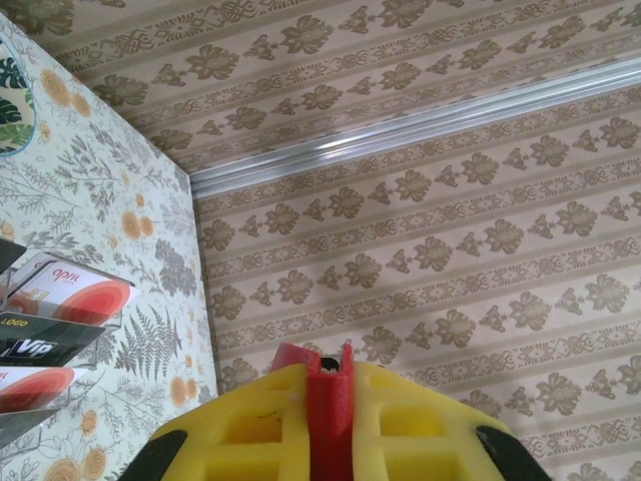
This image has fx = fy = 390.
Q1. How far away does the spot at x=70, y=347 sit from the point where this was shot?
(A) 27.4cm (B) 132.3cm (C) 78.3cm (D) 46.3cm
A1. (A)

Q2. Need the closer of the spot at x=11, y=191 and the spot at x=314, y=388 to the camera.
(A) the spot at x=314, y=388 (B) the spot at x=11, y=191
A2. (A)

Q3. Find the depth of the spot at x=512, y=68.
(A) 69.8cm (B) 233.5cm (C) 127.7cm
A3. (A)

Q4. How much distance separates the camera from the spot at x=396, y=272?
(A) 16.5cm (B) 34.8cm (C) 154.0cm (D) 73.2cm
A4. (D)

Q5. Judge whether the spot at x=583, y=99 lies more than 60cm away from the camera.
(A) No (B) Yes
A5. (B)

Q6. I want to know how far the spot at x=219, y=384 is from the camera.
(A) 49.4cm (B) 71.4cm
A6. (B)

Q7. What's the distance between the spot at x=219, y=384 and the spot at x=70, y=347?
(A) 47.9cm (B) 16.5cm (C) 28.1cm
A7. (A)

